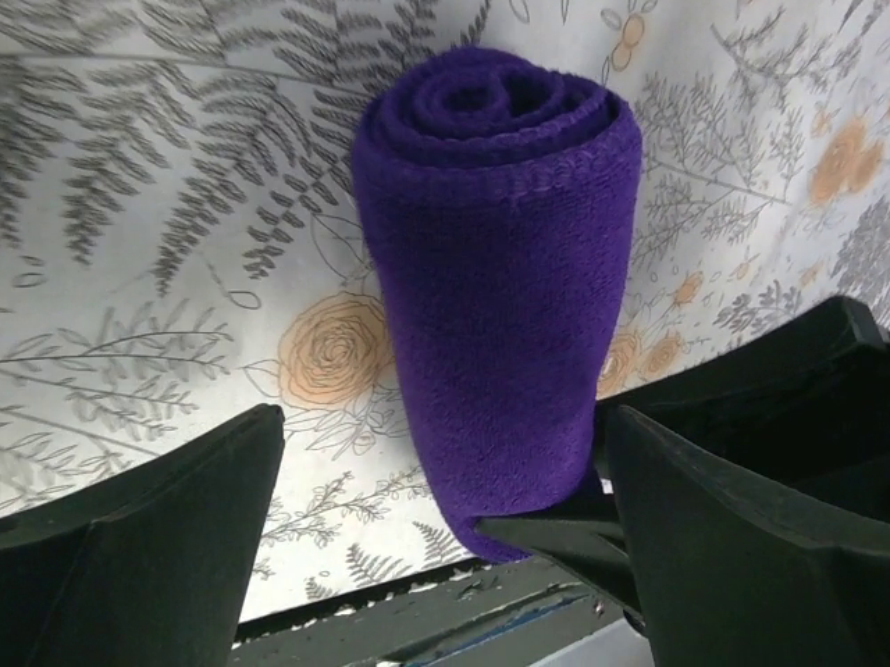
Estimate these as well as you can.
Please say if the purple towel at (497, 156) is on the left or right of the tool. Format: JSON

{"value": "right"}

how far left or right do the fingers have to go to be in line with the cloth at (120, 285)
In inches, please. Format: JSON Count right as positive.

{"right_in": -2.8}

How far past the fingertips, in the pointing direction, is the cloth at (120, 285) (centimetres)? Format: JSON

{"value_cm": 1.4}

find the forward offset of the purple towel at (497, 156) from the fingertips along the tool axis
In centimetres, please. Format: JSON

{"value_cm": 1.6}

